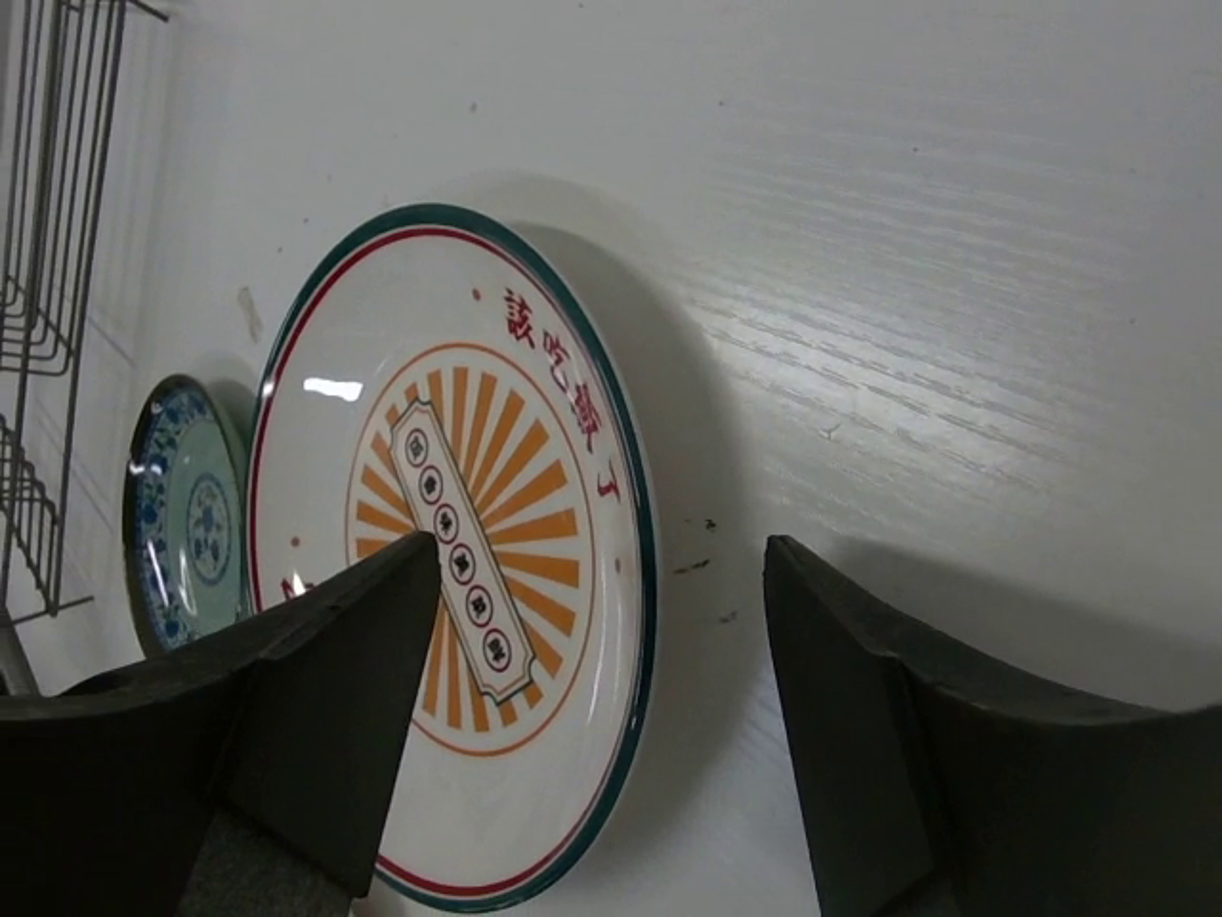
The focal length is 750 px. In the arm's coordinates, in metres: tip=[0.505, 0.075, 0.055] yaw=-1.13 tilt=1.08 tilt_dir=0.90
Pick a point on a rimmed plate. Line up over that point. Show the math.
Rimmed plate: at (443, 392)
Spot straight below the gripper: (643, 544)
Gap right in the picture ≈ -0.094 m
Gap up in the picture ≈ 0.041 m
Picture right, in the arm's axes = (cos(yaw), sin(yaw)) = (cos(-1.13), sin(-1.13)) = (0.427, -0.904)
Picture up, in the arm's axes = (-sin(yaw), cos(yaw)) = (0.904, 0.427)
Move = gap right * picture right + gap up * picture up = -0.094 * (0.427, -0.904) + 0.041 * (0.904, 0.427) = (-0.003, 0.102) m
New position = tip + move = (0.505, 0.075) + (-0.003, 0.102) = (0.502, 0.177) m
Length of the move = sqrt((-0.003)^2 + 0.102^2) = 0.102 m
Lined up to begin with (within 0.02 m)? 0.102 >= 0.02, so no
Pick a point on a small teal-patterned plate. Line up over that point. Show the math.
Small teal-patterned plate: at (184, 516)
Spot straight below the gripper: (643, 544)
Gap right in the picture ≈ -0.313 m
Gap up in the picture ≈ -0.006 m (measured parallel to the ground, though from here the point appears above the landing spot)
Picture right, in the arm's axes = (cos(yaw), sin(yaw)) = (cos(-1.13), sin(-1.13)) = (0.427, -0.904)
Picture up, in the arm's axes = (-sin(yaw), cos(yaw)) = (0.904, 0.427)
Move = gap right * picture right + gap up * picture up = -0.313 * (0.427, -0.904) + (-0.006) * (0.904, 0.427) = (-0.139, 0.280) m
New position = tip + move = (0.505, 0.075) + (-0.139, 0.280) = (0.366, 0.355) m
Length of the move = sqrt((-0.139)^2 + 0.280^2) = 0.313 m
Lined up to begin with (within 0.02 m)? 0.313 >= 0.02, so no
